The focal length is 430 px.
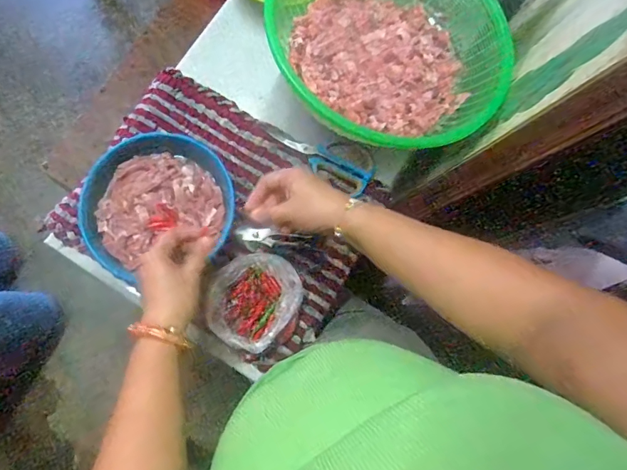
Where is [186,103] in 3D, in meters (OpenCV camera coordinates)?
(-0.213, -0.218, 0.686)

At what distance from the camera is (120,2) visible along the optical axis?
1551 mm

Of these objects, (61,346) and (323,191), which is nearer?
(323,191)

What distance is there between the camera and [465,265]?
1.364 ft

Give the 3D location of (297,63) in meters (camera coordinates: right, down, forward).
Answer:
(-0.026, -0.244, 0.610)

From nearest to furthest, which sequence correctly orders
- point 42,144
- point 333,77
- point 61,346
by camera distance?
point 333,77 → point 61,346 → point 42,144

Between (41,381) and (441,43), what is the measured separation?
4.267 feet

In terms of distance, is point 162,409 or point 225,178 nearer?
point 162,409

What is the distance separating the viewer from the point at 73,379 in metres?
1.259

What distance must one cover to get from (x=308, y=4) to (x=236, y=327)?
49.5 centimetres

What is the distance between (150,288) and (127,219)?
19.5 cm

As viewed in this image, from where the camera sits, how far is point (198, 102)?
2.256ft

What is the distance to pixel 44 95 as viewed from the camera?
154.0cm

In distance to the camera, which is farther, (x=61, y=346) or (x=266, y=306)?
(x=61, y=346)

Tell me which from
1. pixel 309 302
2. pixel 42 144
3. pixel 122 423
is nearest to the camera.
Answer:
pixel 122 423

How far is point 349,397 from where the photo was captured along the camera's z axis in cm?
44.9

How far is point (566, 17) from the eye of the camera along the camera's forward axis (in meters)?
0.564

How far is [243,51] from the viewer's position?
73.8 centimetres

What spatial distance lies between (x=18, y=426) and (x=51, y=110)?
44.64 inches

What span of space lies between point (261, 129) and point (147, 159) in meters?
0.191

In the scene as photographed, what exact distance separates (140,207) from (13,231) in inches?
47.80

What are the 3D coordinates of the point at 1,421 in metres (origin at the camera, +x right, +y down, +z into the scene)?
(-0.856, 0.514, 1.091)

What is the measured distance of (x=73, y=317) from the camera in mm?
1313
